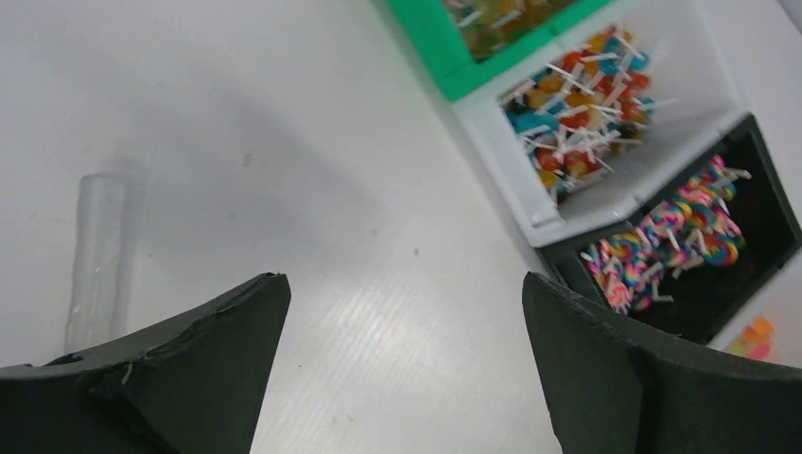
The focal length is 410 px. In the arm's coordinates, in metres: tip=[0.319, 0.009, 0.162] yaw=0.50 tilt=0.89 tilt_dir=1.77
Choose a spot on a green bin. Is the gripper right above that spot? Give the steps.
Green bin: at (435, 47)
Spot straight below the gripper: (332, 249)
Error right in the picture ≈ 0.061 m
Error up in the picture ≈ 0.134 m
Picture right, in the arm's axes = (cos(yaw), sin(yaw)) = (cos(0.50), sin(0.50)) = (0.878, 0.479)
Picture up, in the arm's axes = (-sin(yaw), cos(yaw)) = (-0.479, 0.878)
Move = error right × picture right + error up × picture up = 0.061 × (0.878, 0.479) + 0.134 × (-0.479, 0.878) = (-0.011, 0.147) m
New position = tip + move = (0.319, 0.009) + (-0.011, 0.147) = (0.308, 0.156) m
Length of the move = √((-0.011)² + 0.147²) = 0.147 m
Lined up (within 0.02 m)? 0.147 ≥ 0.02, so no
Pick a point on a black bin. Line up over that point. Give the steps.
Black bin: at (719, 303)
Spot straight below the gripper: (332, 249)
Error right in the picture ≈ 0.278 m
Error up in the picture ≈ -0.041 m
Picture right, in the arm's axes = (cos(yaw), sin(yaw)) = (cos(0.50), sin(0.50)) = (0.878, 0.479)
Picture up, in the arm's axes = (-sin(yaw), cos(yaw)) = (-0.479, 0.878)
Move = error right × picture right + error up × picture up = 0.278 × (0.878, 0.479) + (-0.041) × (-0.479, 0.878) = (0.264, 0.097) m
New position = tip + move = (0.319, 0.009) + (0.264, 0.097) = (0.583, 0.106) m
Length of the move = √(0.264² + 0.097²) = 0.281 m
Already lined up (within 0.02 m)? 0.281 ≥ 0.02, so no
